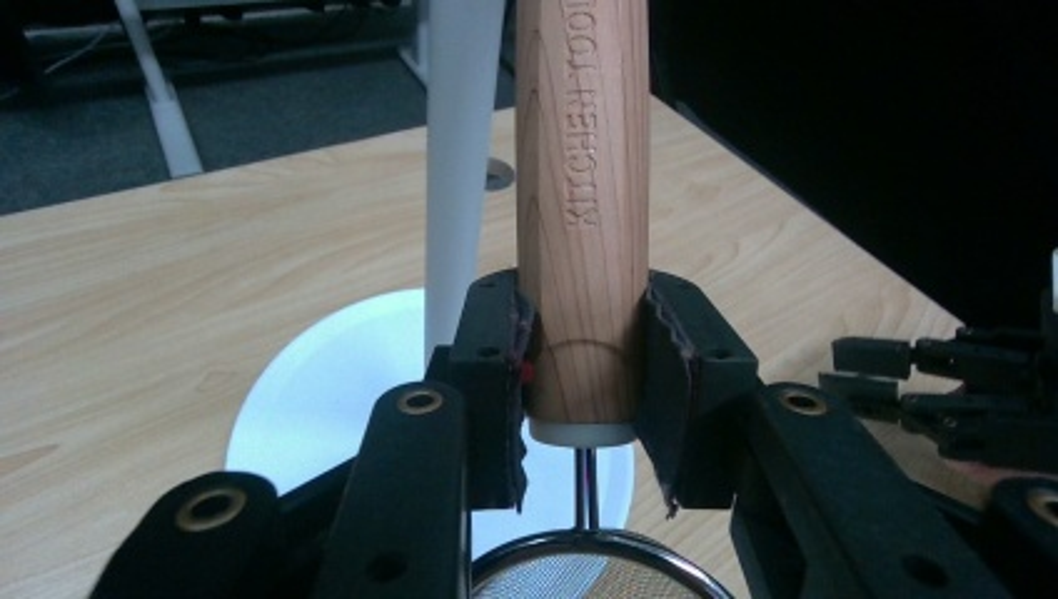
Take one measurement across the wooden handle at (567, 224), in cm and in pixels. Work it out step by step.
Actual size ≈ 2.4 cm
Endpoints: (517, 224), (647, 224)
Size in pixels = 647 - 517 = 130 px
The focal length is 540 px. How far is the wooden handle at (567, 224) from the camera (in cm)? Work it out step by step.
Distance from the camera = focal length × actual size / size in pixels = 540 × 2.4 / 130 = 10.0 cm
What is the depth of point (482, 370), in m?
0.076
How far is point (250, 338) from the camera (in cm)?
32.3
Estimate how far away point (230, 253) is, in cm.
36.3
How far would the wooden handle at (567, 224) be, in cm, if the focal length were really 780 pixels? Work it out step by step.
Distance from the camera = focal length × actual size / size in pixels = 780 × 2.4 / 130 = 14.4 cm
